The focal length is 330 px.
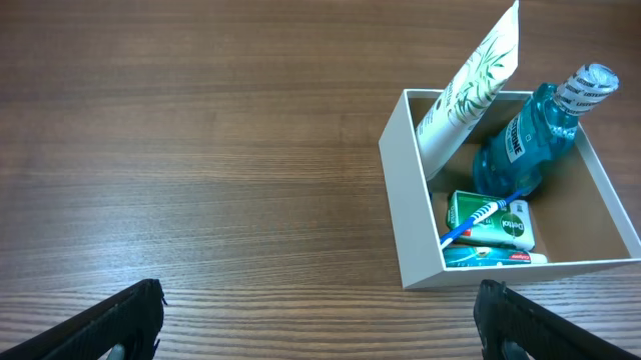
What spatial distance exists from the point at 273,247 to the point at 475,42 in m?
0.463

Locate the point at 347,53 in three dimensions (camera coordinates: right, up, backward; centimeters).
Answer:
(3.9, 19.2, -48.9)

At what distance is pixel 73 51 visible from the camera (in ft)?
1.449

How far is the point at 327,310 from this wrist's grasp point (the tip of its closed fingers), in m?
0.250

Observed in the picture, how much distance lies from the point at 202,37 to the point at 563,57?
581mm

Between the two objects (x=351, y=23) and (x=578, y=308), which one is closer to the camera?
(x=578, y=308)

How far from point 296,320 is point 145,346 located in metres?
0.251

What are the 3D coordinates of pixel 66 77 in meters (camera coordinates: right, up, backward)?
(-0.334, 0.136, -0.421)

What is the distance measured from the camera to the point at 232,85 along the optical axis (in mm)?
441

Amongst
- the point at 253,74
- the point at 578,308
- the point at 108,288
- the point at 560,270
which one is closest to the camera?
the point at 560,270

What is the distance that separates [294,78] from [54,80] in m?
0.312

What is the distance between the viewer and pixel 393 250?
14.15 inches

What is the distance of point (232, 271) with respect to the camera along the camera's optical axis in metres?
0.333

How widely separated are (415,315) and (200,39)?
462 mm

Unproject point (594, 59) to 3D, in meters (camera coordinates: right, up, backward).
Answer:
(0.460, 0.205, -0.542)

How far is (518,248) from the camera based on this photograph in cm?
35.3

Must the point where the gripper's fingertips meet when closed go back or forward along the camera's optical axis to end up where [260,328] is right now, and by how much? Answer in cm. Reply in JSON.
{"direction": "forward", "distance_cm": 21.8}

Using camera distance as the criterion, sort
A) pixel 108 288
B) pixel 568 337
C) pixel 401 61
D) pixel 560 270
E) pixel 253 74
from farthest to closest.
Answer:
pixel 401 61, pixel 253 74, pixel 108 288, pixel 560 270, pixel 568 337

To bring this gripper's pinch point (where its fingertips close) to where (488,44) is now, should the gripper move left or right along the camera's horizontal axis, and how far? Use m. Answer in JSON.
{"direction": "right", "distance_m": 0.126}

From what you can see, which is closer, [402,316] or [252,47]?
[402,316]

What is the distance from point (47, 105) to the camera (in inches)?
15.71

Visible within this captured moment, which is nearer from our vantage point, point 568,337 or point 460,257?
point 568,337

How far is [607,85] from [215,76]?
42.4 centimetres

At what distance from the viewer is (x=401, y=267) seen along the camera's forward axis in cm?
34.7

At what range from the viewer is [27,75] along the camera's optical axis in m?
0.416

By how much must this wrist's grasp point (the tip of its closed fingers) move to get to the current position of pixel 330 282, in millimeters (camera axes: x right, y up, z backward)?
(10, -72, -243)

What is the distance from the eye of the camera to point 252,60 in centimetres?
46.5
